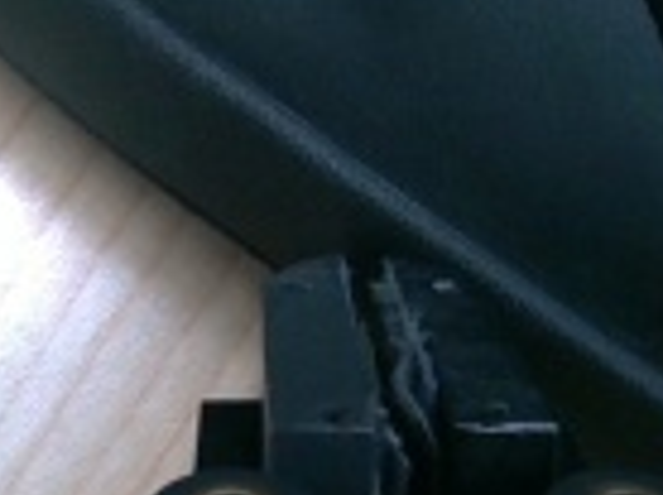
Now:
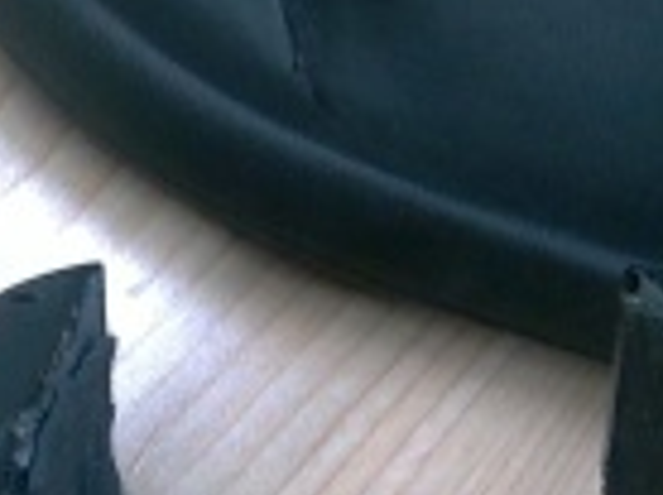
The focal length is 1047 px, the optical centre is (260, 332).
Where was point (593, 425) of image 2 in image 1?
out of view
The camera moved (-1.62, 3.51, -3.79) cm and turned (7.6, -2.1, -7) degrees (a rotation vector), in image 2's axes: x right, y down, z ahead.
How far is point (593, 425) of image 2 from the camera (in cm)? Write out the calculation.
Same point in image 1: out of view, so can't triangulate
Depth ≈ 15.4 cm
